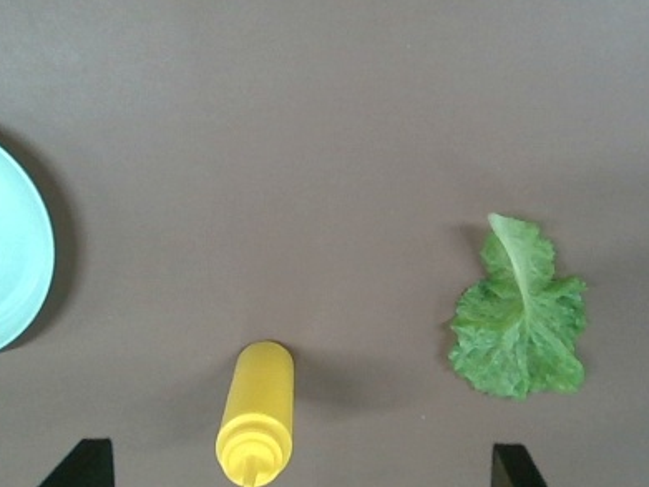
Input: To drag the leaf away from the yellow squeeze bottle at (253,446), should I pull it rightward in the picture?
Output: yes
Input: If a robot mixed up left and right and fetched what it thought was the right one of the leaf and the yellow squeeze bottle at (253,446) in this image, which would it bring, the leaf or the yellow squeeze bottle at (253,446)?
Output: the yellow squeeze bottle
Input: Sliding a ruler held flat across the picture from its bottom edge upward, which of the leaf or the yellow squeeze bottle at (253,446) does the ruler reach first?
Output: the yellow squeeze bottle
